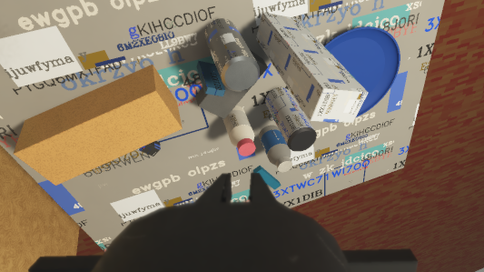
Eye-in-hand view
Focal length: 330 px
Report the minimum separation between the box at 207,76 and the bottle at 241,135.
8.5 centimeters
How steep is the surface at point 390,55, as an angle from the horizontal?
22 deg
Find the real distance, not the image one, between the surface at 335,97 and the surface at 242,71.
13.0 centimeters
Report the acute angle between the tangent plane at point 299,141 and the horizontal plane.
0 deg
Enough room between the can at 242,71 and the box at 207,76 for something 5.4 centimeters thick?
No
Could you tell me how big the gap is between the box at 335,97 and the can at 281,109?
8.7 centimeters
